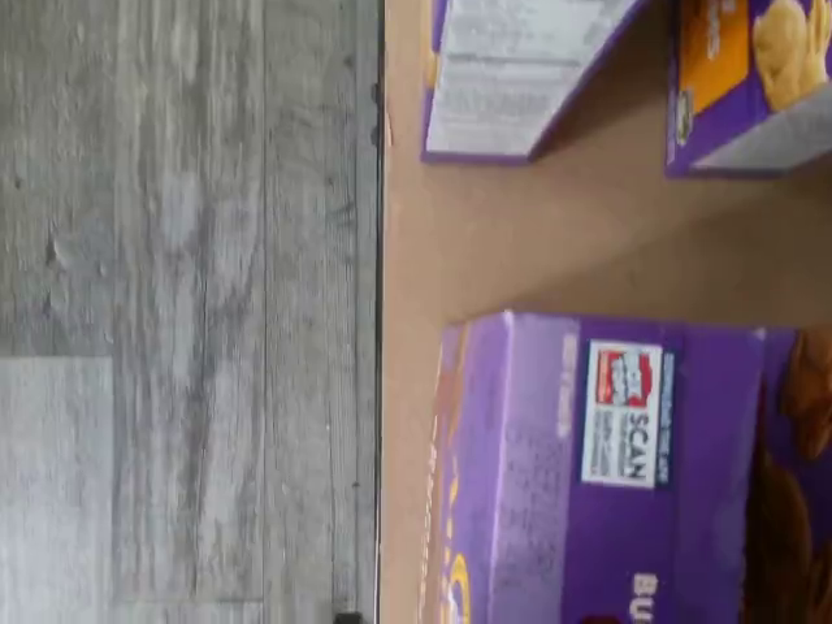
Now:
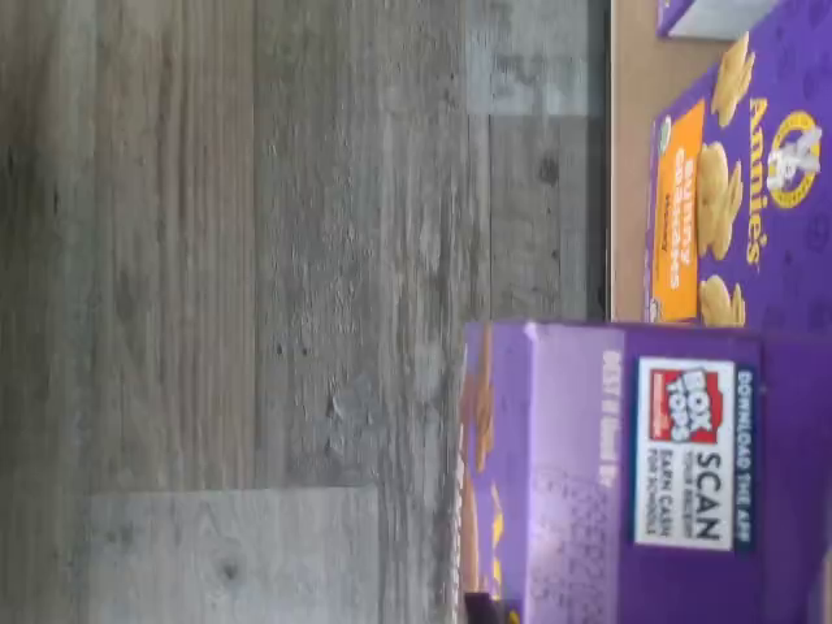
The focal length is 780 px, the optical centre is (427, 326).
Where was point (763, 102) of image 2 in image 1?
out of view
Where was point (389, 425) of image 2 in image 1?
[128, 278]
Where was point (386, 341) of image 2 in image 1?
[125, 170]
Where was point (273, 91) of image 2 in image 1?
out of view
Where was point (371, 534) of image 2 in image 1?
[103, 416]
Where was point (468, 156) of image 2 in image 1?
out of view
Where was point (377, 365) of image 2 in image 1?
[113, 201]
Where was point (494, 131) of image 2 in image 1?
out of view
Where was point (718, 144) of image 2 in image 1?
out of view
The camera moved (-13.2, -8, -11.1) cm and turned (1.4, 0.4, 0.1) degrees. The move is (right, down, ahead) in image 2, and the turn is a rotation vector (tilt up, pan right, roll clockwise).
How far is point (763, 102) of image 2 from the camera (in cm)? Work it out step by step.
Same point in image 1: out of view, so can't triangulate
Estimated depth ≈ 31.5 cm
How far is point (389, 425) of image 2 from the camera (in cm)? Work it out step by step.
Same point in image 1: (128, 278)
Lens distortion: small
With the camera's turn undone = (128, 278) rotated by (-1.4, -0.4, -0.1) degrees = (122, 298)
Shift in x = 122 − 389 = -267 px
Pixels from centre = 122 − 427 = -305 px
Depth = (focal length × move right − pixels from centre × move ahead) ÷ shift = (780 × (-13.2) − (-305) × (-11.1)) ÷ (-267) = (-10296 − 3385.5) ÷ (-267) = -13681.5 ÷ (-267) = 51.2 cm
